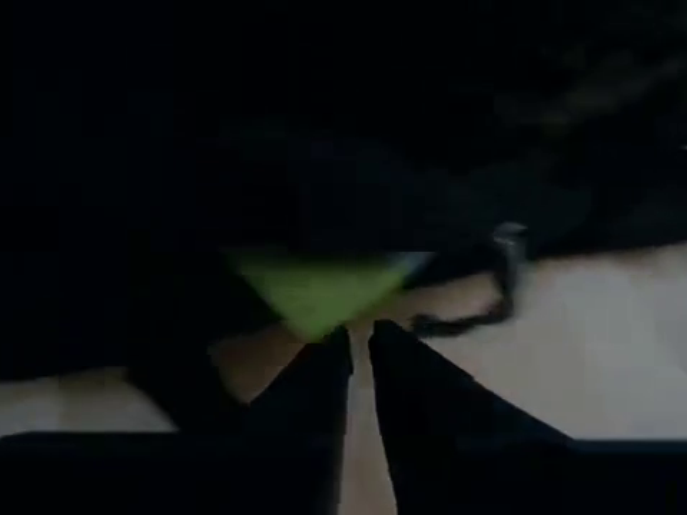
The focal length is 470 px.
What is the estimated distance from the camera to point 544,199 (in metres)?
0.22

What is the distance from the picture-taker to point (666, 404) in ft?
0.74

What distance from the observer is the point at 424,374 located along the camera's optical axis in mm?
78

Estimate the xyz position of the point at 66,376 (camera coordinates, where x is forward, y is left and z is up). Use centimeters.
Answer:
(16.0, 9.9, -4.3)

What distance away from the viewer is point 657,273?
0.837 feet

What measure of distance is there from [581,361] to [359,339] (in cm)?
10.7

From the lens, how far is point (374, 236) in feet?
0.49

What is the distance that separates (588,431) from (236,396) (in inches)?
6.00

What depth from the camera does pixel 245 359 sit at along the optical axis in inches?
7.13

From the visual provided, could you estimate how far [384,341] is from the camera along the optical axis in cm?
9.3

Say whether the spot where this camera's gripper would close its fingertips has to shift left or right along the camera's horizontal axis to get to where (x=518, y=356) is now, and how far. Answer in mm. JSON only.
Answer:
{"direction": "right", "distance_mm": 75}

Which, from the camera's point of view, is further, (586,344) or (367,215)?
(586,344)

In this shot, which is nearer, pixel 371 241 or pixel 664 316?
pixel 371 241

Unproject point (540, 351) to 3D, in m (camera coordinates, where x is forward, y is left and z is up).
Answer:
(0.218, -0.089, -0.043)

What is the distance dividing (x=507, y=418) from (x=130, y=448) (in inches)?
1.93

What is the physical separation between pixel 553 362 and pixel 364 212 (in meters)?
0.13

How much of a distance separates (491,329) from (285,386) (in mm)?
163

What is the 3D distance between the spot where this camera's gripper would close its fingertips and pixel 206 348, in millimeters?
90

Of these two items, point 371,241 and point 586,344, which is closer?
point 371,241

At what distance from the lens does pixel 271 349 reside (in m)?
0.18

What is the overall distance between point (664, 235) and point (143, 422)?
26.7cm

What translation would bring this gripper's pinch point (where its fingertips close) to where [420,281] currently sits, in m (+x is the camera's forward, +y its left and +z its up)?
(0.098, -0.030, 0.009)

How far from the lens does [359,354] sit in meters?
0.19

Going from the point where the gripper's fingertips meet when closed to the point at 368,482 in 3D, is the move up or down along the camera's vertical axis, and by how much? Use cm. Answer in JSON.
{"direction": "down", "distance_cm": 6.6}

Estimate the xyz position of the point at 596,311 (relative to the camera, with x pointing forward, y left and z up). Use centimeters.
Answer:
(23.5, -12.3, -2.6)
